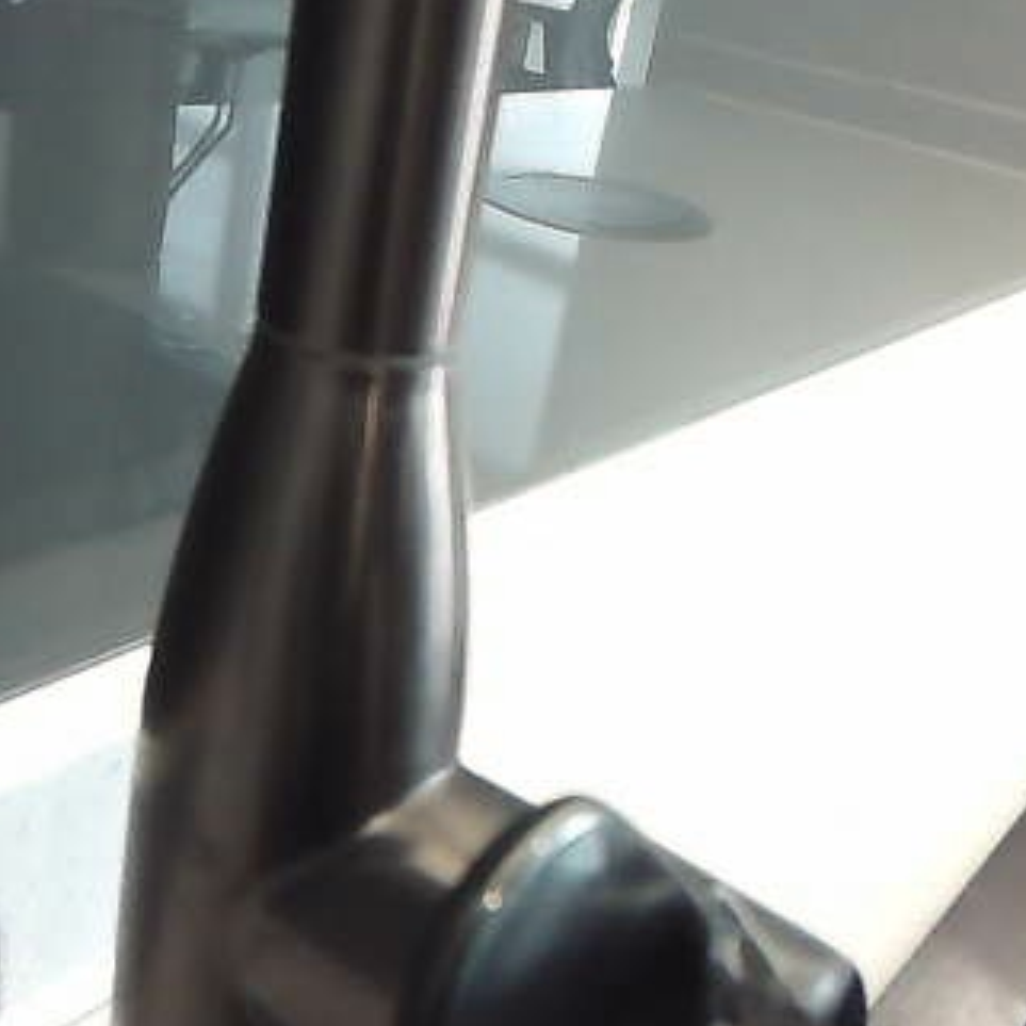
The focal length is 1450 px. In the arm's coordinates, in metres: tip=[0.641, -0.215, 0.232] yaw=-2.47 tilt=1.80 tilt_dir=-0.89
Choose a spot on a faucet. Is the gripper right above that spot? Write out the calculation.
Faucet: at (612, 1008)
Where the gripper would land: (335, 955)
Gap right in the image ≈ 0.018 m
Gap up in the image ≈ 0.001 m
Image right, in the arm's axes = (cos(yaw), sin(yaw)) = (cos(-2.47), sin(-2.47)) = (-0.783, -0.622)
Image up, in the arm's axes = (-sin(yaw), cos(yaw)) = (0.622, -0.783)
Move = gap right × image right + gap up × image up = 0.018 × (-0.783, -0.622) + 0.001 × (0.622, -0.783) = (-0.013, -0.012) m
Target = tip + move = (0.641, -0.215) + (-0.013, -0.012) = (0.628, -0.227) m
Length of the move = √((-0.013)² + (-0.012)²) = 0.018 m
Lined up (within 0.02 m)? 0.018 < 0.02, so yes
